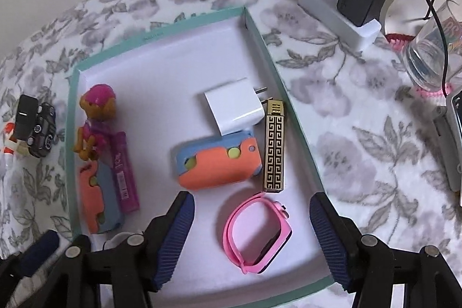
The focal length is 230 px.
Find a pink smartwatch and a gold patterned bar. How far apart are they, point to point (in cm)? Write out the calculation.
Pink smartwatch: at (275, 244), depth ≈ 16.2 cm
Gold patterned bar: at (275, 110), depth ≈ 19.9 cm
Gap across the image ≈ 10.6 cm
Depth gap = 19.9 - 16.2 = 3.7 cm
Straight-line distance = √(gap across the image² + depth gap²) = √(10.6² + 3.7²) = 11.2 cm
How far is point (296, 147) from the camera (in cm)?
19.9
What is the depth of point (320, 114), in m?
0.221
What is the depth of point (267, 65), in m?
0.223
